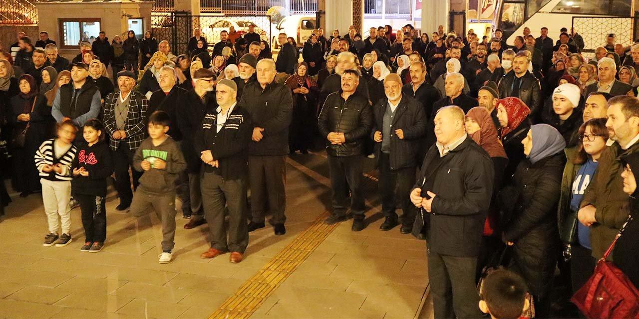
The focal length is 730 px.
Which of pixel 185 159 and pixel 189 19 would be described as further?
pixel 189 19

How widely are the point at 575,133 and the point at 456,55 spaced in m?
8.35

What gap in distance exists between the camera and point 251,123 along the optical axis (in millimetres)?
7664

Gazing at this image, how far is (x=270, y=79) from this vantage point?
831 cm

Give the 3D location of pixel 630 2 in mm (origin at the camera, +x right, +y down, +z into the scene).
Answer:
(9129, -4612, 21312)

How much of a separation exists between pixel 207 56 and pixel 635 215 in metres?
14.7

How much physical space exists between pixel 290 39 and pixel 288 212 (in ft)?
36.8

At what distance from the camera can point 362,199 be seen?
8617mm

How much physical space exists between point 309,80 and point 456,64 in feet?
8.61

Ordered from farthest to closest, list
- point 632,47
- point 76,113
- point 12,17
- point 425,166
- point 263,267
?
1. point 12,17
2. point 632,47
3. point 76,113
4. point 263,267
5. point 425,166

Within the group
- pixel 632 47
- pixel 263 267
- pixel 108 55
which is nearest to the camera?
pixel 263 267

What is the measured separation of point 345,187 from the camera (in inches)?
351

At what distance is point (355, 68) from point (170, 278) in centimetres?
412

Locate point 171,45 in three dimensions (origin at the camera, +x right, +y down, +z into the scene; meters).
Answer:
(-5.50, -4.24, 26.97)

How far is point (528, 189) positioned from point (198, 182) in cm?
436

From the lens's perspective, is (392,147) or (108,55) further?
(108,55)

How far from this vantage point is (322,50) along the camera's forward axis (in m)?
20.6

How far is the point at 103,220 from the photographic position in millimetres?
7793

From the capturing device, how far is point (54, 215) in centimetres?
806

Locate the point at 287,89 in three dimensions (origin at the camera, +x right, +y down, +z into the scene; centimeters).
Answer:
(-37, -81, 841)

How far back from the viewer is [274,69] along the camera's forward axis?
8.42 m

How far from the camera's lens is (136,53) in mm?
21781
